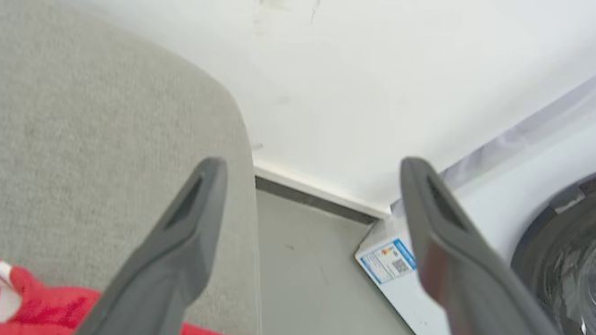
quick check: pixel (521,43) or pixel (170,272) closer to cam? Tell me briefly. Pixel (170,272) is the nearer one.
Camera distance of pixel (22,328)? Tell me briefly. That's 7.0 inches.
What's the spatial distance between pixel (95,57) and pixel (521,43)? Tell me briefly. That's roughly 22.7 inches.
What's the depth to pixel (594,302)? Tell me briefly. Pixel (594,302) sits about 26.1 inches away.
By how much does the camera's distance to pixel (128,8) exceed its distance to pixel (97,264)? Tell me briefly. I'd say 11.7 inches.
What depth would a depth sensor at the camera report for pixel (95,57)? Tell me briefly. I'd estimate 12.6 inches.
